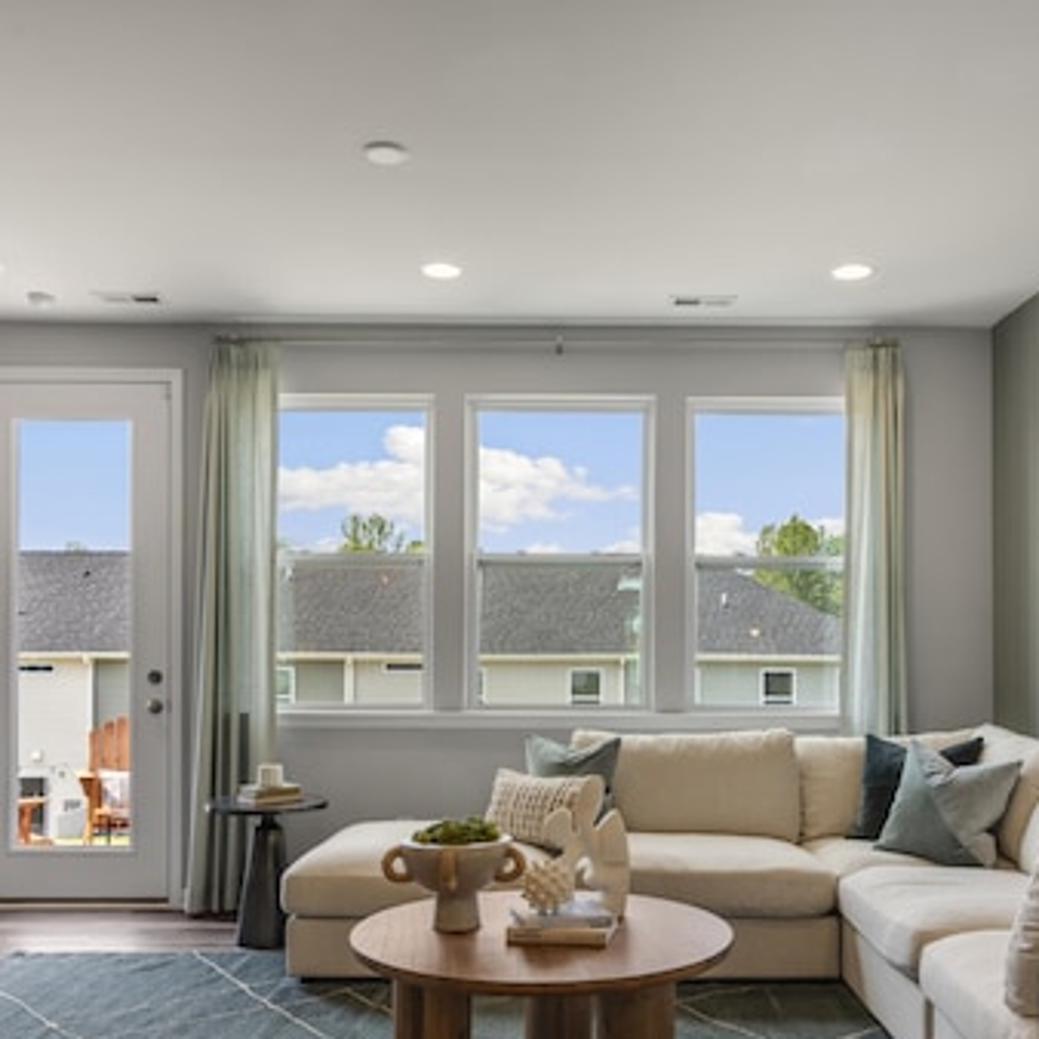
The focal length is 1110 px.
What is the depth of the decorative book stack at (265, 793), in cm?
444.5
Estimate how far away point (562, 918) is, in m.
2.76
